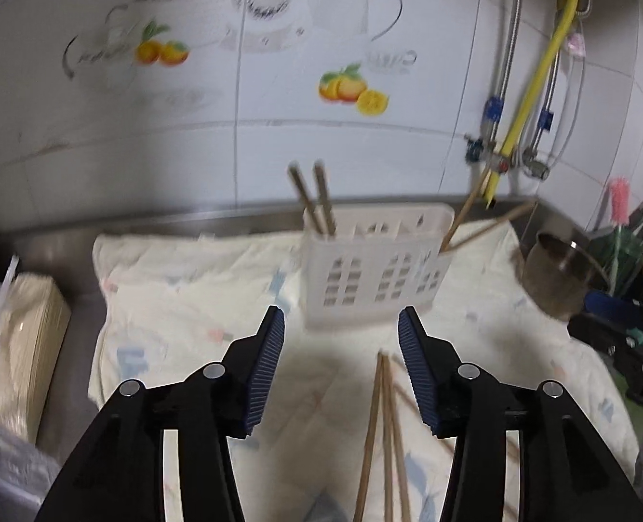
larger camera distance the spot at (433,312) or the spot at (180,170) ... the spot at (433,312)
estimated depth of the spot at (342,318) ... 36.1cm
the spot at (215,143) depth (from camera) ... 32.8cm
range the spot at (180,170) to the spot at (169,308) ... 17.8cm
